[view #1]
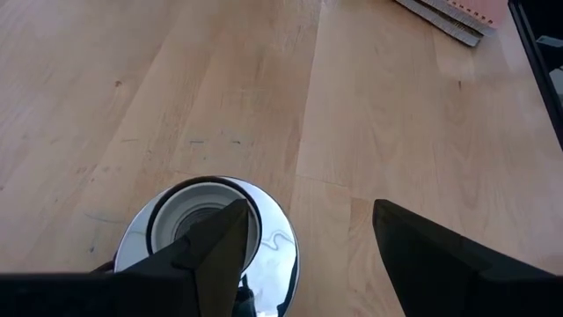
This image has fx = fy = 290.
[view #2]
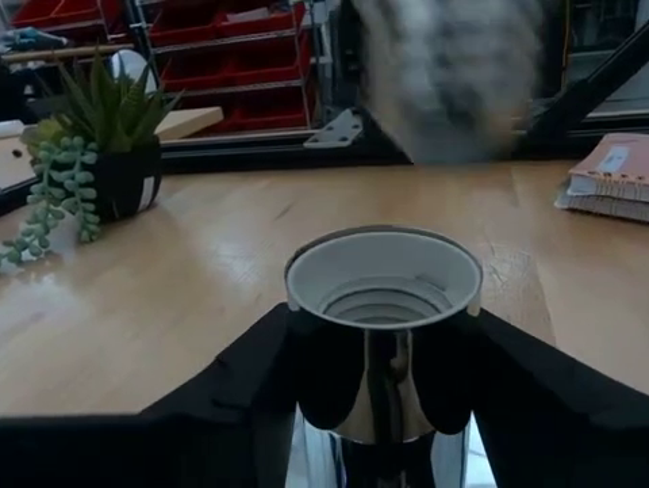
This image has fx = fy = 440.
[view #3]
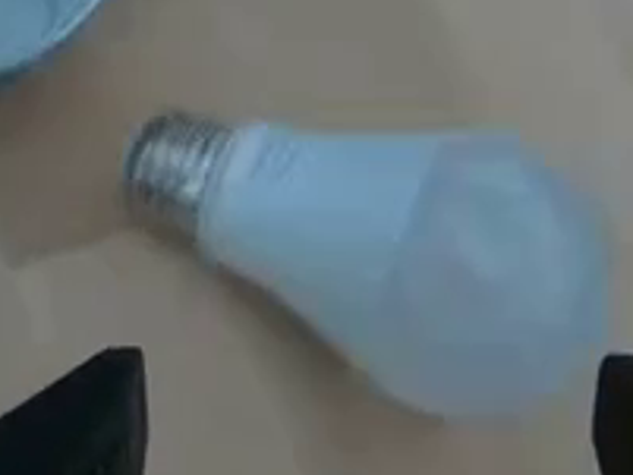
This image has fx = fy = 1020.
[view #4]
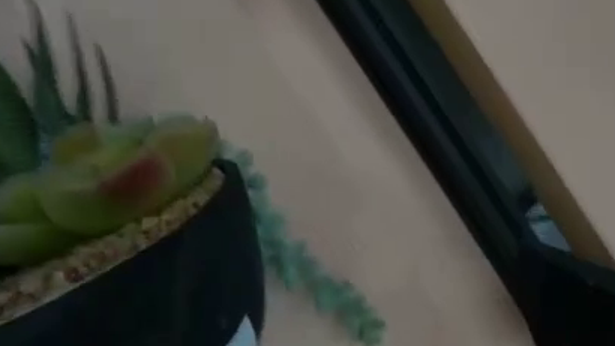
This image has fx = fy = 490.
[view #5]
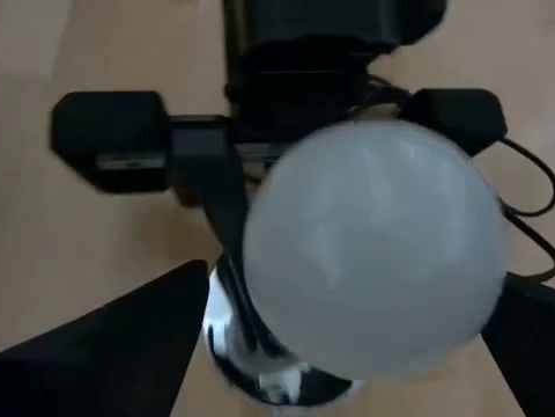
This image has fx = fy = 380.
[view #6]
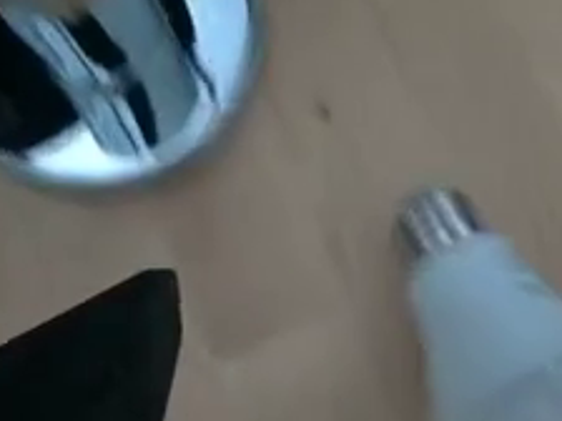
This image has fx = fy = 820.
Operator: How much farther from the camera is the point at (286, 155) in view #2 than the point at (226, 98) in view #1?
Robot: 21 cm
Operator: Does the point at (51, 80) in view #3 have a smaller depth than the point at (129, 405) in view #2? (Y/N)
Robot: N
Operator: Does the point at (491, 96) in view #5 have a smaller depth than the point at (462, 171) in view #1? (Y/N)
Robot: Y
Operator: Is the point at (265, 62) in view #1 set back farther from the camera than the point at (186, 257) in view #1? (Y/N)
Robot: Y
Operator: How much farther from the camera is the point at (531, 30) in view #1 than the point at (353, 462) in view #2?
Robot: 27 cm
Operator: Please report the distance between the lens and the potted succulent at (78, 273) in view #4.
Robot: 8 cm
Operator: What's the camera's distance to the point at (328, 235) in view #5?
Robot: 8 cm
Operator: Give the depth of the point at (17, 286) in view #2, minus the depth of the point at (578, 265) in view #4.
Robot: 20 cm
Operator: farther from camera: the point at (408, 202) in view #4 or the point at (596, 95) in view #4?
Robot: The point at (596, 95) in view #4
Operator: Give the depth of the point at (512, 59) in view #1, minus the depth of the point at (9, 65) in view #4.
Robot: 14 cm
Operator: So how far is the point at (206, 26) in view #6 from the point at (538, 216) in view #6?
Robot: 11 cm
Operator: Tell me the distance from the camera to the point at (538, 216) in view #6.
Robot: 24 cm
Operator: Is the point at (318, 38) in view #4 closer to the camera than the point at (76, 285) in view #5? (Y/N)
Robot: N
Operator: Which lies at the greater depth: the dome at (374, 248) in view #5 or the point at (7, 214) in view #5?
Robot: The point at (7, 214) in view #5
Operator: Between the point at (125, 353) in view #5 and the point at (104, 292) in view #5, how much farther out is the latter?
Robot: 13 cm
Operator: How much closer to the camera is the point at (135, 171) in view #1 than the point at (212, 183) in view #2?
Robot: 25 cm
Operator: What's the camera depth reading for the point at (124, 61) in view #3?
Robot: 24 cm
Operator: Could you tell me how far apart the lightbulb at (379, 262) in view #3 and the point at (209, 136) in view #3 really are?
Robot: 5 cm
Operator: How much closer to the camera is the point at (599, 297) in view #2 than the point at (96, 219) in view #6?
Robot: 5 cm
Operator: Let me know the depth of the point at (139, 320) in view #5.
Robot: 7 cm
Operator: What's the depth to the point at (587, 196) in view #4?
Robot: 27 cm
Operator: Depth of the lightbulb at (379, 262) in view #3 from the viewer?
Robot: 20 cm
